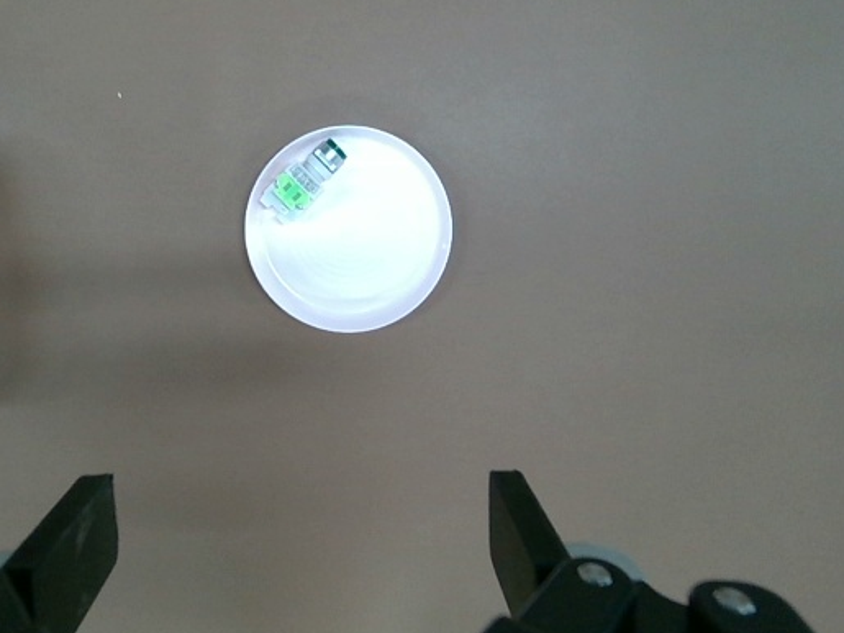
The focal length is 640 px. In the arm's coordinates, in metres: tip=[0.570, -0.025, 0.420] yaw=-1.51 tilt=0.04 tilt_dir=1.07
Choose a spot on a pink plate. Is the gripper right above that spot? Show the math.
Pink plate: at (364, 253)
Where the gripper would land: (345, 275)
Error right in the picture ≈ 0.017 m
Error up in the picture ≈ 0.021 m
Picture right, in the arm's axes = (cos(yaw), sin(yaw)) = (cos(-1.51), sin(-1.51)) = (0.061, -0.998)
Picture up, in the arm's axes = (-sin(yaw), cos(yaw)) = (0.998, 0.061)
Move = error right · picture right + error up · picture up = 0.017 · (0.061, -0.998) + 0.021 · (0.998, 0.061) = (0.022, -0.016) m
Goal = tip + move = (0.570, -0.025) + (0.022, -0.016) = (0.592, -0.041) m
Length of the move = √(0.022² + (-0.016)²) = 0.027 m
Lined up (within 0.02 m)? 0.027 ≥ 0.02, so no
